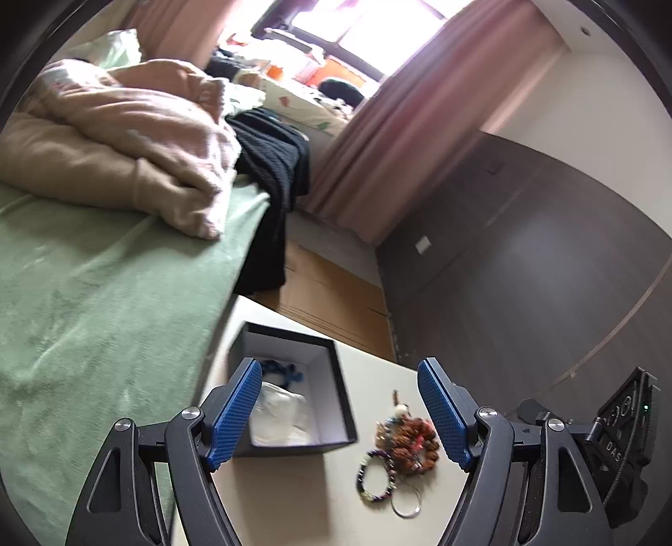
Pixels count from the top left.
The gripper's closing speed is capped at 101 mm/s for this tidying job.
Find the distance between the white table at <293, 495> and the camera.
About 7.1 inches from the camera.
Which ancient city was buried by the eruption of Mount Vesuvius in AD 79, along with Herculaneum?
Pompeii
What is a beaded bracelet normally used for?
Wearing on the wrist as jewelry
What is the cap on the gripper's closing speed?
101 mm/s
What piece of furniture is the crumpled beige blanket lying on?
The bed
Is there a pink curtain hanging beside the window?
Yes, there is
